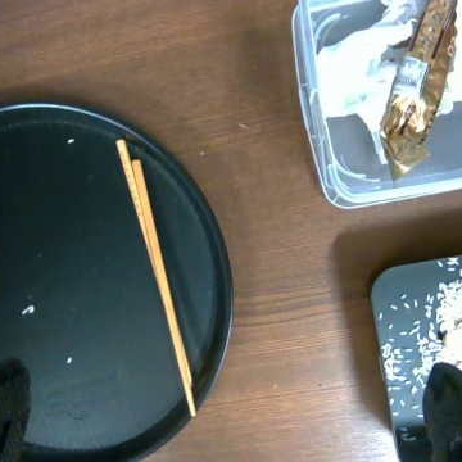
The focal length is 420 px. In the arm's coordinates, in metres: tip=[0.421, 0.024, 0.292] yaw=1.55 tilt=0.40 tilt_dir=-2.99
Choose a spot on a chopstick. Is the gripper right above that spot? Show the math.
Chopstick: pixel (132, 168)
Going straight down, the gripper lands at: (248, 256)
Offset right in the image ≈ -0.108 m
Offset up in the image ≈ 0.081 m
Image right, in the arm's axes = (cos(yaw), sin(yaw)) = (cos(1.55), sin(1.55)) = (0.021, 1.000)
Image up, in the arm's axes = (-sin(yaw), cos(yaw)) = (-1.000, 0.021)
Move = offset right × image right + offset up × image up = -0.108 × (0.021, 1.000) + 0.081 × (-1.000, 0.021) = (-0.083, -0.106) m
Target = tip + move = (0.421, 0.024) + (-0.083, -0.106) = (0.338, -0.082) m
Length of the move = √((-0.083)² + (-0.106)²) = 0.135 m
Lined up (within 0.02 m)? 0.135 ≥ 0.02, so no
